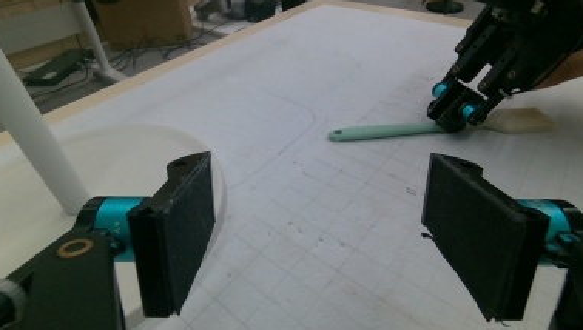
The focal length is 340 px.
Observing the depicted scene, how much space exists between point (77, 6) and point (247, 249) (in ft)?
5.999

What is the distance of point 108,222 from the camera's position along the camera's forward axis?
7.6 cm

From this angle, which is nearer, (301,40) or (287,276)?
(287,276)

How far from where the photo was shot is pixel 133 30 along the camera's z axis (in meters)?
2.103

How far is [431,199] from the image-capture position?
0.347 ft

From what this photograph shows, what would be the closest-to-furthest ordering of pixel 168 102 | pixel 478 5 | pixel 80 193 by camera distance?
pixel 80 193 → pixel 168 102 → pixel 478 5

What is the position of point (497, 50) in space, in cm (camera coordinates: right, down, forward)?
(18.0, -10.1, 29.1)

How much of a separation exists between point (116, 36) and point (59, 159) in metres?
2.304

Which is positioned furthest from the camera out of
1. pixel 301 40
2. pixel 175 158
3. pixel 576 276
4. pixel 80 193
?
pixel 301 40

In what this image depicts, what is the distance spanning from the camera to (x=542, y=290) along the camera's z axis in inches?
7.61

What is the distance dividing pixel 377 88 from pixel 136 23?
2.173m

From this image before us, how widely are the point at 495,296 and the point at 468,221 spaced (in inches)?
0.71

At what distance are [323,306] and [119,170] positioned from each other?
191 millimetres

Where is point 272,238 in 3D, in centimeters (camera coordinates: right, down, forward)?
(-1.3, 5.0, 22.8)

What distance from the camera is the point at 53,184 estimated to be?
0.215 metres

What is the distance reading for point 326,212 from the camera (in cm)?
24.3

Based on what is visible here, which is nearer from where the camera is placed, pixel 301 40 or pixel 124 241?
pixel 124 241

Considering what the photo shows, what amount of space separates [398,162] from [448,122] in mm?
65

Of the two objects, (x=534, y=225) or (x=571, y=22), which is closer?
(x=534, y=225)

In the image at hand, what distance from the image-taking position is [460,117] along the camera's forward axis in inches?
11.59

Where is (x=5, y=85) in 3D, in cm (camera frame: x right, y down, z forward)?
(-15.1, -4.2, 17.3)

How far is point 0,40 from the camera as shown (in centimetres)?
144.8

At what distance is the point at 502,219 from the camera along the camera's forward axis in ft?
0.235
